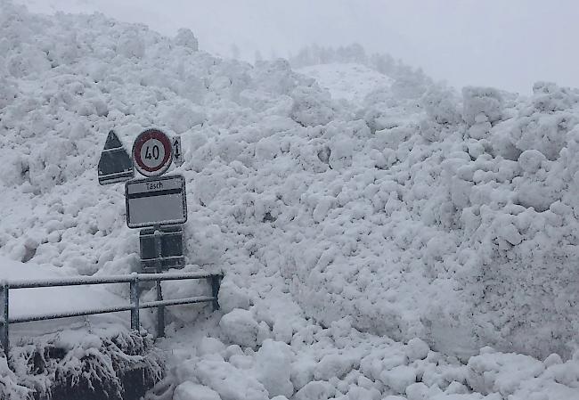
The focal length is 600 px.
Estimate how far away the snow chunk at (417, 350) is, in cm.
581.6
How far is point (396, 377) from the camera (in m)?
5.566
